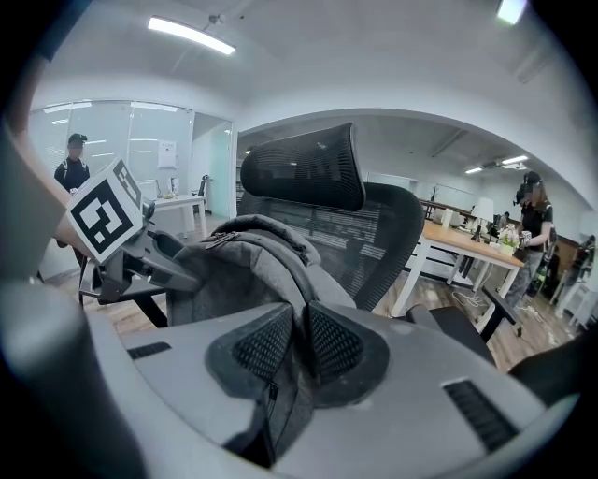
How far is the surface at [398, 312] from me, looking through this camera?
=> Approximately 39.7 inches.
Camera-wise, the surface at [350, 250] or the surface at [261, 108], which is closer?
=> the surface at [350, 250]
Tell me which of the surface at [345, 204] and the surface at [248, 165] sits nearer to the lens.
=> The surface at [345, 204] is in front.
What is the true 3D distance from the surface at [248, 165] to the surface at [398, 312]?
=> About 58.4 inches apart.
